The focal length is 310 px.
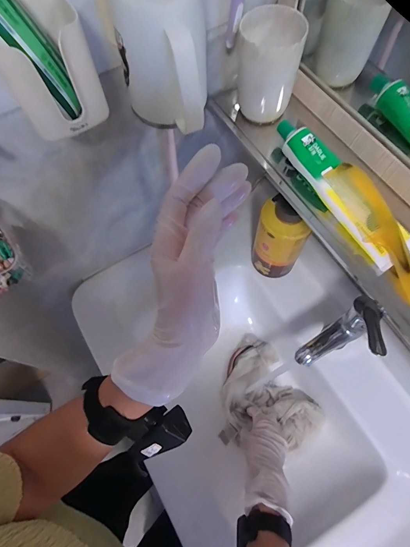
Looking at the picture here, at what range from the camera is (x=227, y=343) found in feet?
2.30

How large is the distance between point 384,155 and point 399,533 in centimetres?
54.7

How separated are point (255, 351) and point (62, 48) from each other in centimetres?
59.1

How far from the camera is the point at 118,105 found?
0.41 m

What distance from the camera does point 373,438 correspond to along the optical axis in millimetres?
514

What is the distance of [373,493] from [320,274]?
0.38 m

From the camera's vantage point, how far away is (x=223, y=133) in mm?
526

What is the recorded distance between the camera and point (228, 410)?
63.5cm

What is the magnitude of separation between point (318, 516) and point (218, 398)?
0.27 meters

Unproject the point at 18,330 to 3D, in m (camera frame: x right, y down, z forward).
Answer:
(-0.399, 0.125, 0.668)

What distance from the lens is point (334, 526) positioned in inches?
18.17

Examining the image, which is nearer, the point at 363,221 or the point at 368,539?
the point at 363,221

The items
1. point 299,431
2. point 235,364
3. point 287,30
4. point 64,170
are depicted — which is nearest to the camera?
point 287,30

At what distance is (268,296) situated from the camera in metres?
0.66

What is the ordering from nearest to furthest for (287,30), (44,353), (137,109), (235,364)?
(137,109) → (287,30) → (235,364) → (44,353)

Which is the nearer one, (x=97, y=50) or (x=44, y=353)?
(x=97, y=50)

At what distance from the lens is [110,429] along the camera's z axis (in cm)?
26.9

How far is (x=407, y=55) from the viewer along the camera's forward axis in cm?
65.5

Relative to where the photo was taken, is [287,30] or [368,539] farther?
[368,539]

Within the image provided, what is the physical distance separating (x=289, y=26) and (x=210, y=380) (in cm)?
60.3

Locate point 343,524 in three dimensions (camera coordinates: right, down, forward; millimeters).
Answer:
(217, 395, 459)

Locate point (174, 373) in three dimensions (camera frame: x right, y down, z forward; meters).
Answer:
(-0.024, 0.081, 0.243)

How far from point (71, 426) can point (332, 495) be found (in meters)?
0.47
